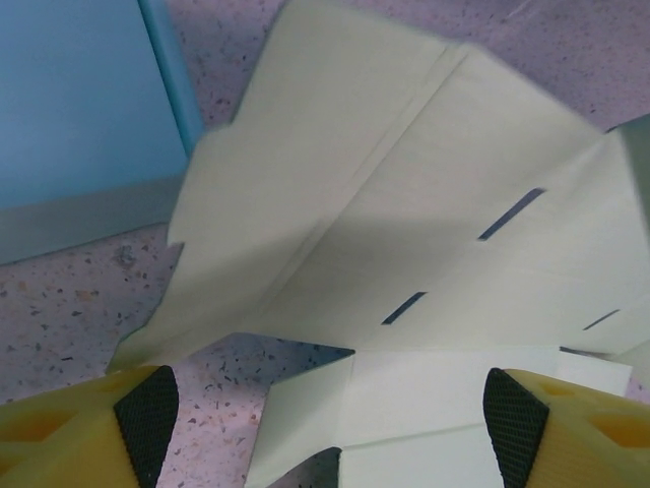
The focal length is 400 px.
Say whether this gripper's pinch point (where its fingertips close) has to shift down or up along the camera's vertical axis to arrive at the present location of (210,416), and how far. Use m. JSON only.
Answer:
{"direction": "down", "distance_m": 0.031}

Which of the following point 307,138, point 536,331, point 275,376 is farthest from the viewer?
point 536,331

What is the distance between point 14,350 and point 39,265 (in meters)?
0.028

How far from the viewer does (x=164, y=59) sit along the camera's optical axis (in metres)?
0.121

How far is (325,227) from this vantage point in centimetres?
9.7

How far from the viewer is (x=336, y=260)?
0.357 ft

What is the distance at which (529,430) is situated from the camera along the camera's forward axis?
0.076 meters

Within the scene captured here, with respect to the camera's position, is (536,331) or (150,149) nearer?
(150,149)

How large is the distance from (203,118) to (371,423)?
14.5 cm

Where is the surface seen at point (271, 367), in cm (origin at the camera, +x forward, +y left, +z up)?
(16.2, 2.2, -5.1)

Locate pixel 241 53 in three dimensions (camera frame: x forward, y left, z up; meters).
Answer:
(0.180, 0.038, 0.087)

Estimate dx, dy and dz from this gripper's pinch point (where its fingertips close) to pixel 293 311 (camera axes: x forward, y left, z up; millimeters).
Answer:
(33, 11, 13)

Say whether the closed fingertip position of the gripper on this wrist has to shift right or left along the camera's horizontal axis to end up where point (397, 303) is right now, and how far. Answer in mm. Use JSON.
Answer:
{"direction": "right", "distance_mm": 24}

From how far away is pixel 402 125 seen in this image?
8.0cm

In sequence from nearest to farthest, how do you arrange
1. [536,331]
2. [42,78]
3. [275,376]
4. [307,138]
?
[307,138] → [42,78] → [275,376] → [536,331]

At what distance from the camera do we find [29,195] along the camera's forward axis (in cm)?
10.1

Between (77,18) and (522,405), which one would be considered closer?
(522,405)

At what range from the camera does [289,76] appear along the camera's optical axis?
0.213ft

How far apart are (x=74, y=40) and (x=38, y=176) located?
0.041 metres

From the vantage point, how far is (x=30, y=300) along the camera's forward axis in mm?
131

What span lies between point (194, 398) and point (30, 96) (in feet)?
0.361

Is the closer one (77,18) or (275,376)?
(77,18)

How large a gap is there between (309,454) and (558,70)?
12.22 inches

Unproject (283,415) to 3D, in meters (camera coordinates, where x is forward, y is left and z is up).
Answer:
(0.135, 0.014, -0.059)

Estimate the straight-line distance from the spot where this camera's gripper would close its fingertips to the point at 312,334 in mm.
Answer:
49

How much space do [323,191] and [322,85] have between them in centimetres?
2.5

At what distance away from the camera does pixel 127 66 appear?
0.116 meters
